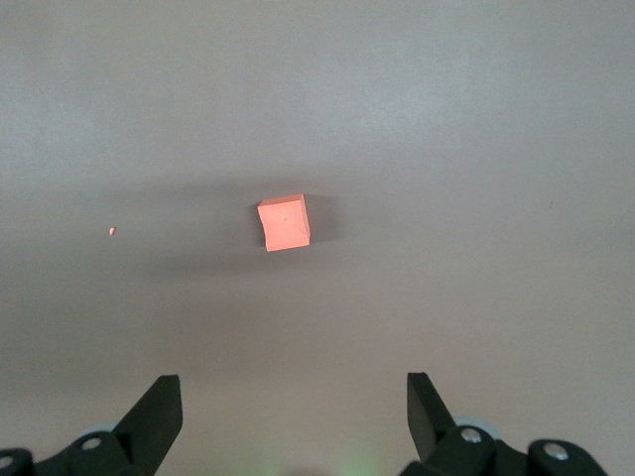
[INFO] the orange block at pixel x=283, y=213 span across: 2.3 in
